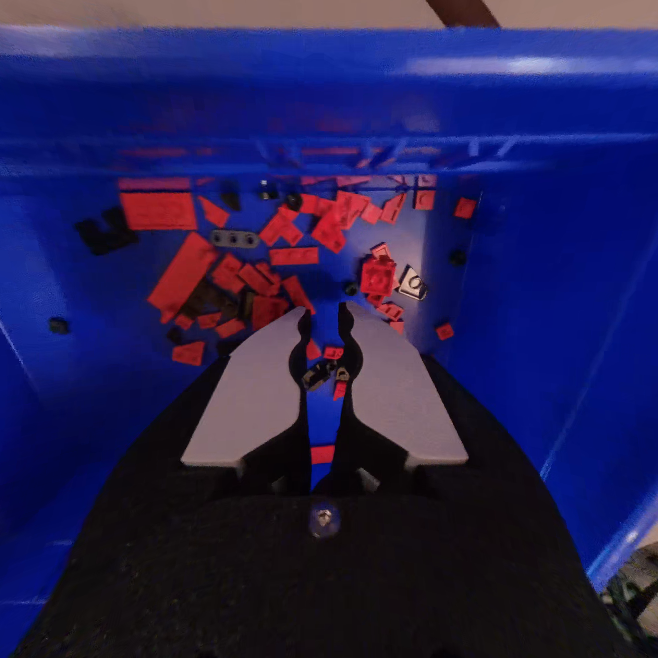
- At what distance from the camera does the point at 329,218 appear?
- Its depth is about 128 mm.
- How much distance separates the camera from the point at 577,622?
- The point at 577,622 sits about 41 mm away.
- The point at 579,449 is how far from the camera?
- Maybe 90 mm.
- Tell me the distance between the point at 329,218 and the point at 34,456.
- About 239 mm apart.
